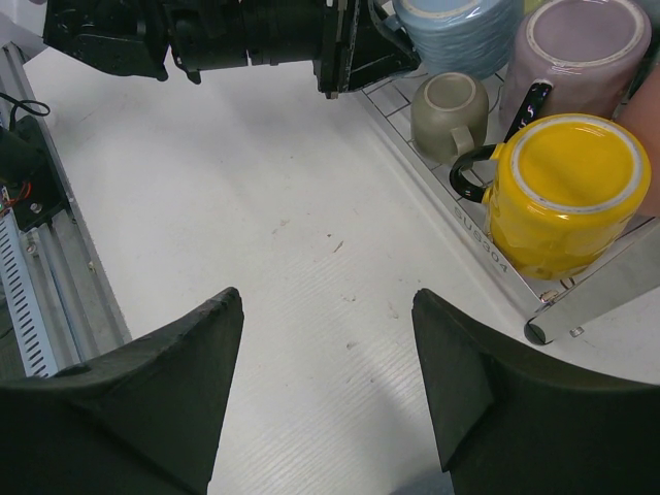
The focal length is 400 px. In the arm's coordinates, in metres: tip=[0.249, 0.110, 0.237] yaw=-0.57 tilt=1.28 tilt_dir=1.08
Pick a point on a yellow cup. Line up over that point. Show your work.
Yellow cup: pixel (571, 180)
Where the gripper would land: (390, 364)
Error right in the image ≈ 0.125 m
Error up in the image ≈ 0.087 m
Image right, in the arm's axes = (cos(yaw), sin(yaw)) = (cos(-0.57), sin(-0.57)) = (0.842, -0.540)
Image up, in the arm's axes = (-sin(yaw), cos(yaw)) = (0.540, 0.842)
Move = error right × image right + error up × image up = 0.125 × (0.842, -0.540) + 0.087 × (0.540, 0.842) = (0.152, 0.006) m
Goal = tip + move = (0.249, 0.110) + (0.152, 0.006) = (0.401, 0.116) m
Distance to move = √(0.152² + 0.006²) = 0.152 m
Lined up before the move (within 0.02 m)? 0.152 ≥ 0.02, so no
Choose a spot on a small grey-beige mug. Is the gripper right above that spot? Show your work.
Small grey-beige mug: pixel (450, 103)
Where the gripper would land: (390, 364)
Error right in the image ≈ 0.067 m
Error up in the image ≈ 0.188 m
Image right, in the arm's axes = (cos(yaw), sin(yaw)) = (cos(-0.57), sin(-0.57)) = (0.842, -0.540)
Image up, in the arm's axes = (-sin(yaw), cos(yaw)) = (0.540, 0.842)
Move = error right × image right + error up × image up = 0.067 × (0.842, -0.540) + 0.188 × (0.540, 0.842) = (0.158, 0.122) m
Goal = tip + move = (0.249, 0.110) + (0.158, 0.122) = (0.407, 0.232) m
Distance to move = √(0.158² + 0.122²) = 0.200 m
Lined up (within 0.02 m)? 0.200 ≥ 0.02, so no
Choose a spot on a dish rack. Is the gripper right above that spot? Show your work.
Dish rack: pixel (555, 308)
Where the gripper would land: (390, 364)
Error right in the image ≈ 0.120 m
Error up in the image ≈ 0.026 m
Image right, in the arm's axes = (cos(yaw), sin(yaw)) = (cos(-0.57), sin(-0.57)) = (0.842, -0.540)
Image up, in the arm's axes = (-sin(yaw), cos(yaw)) = (0.540, 0.842)
Move = error right × image right + error up × image up = 0.120 × (0.842, -0.540) + 0.026 × (0.540, 0.842) = (0.115, -0.043) m
Goal = tip + move = (0.249, 0.110) + (0.115, -0.043) = (0.364, 0.067) m
Distance to move = √(0.115² + (-0.043)²) = 0.123 m
Lined up (within 0.02 m)? 0.123 ≥ 0.02, so no
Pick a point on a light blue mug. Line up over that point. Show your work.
Light blue mug: pixel (464, 36)
Where the gripper would land: (390, 364)
Error right in the image ≈ 0.083 m
Error up in the image ≈ 0.232 m
Image right, in the arm's axes = (cos(yaw), sin(yaw)) = (cos(-0.57), sin(-0.57)) = (0.842, -0.540)
Image up, in the arm's axes = (-sin(yaw), cos(yaw)) = (0.540, 0.842)
Move = error right × image right + error up × image up = 0.083 × (0.842, -0.540) + 0.232 × (0.540, 0.842) = (0.195, 0.151) m
Goal = tip + move = (0.249, 0.110) + (0.195, 0.151) = (0.444, 0.261) m
Distance to move = √(0.195² + 0.151²) = 0.247 m
Lined up before the move (within 0.02 m)? 0.247 ≥ 0.02, so no
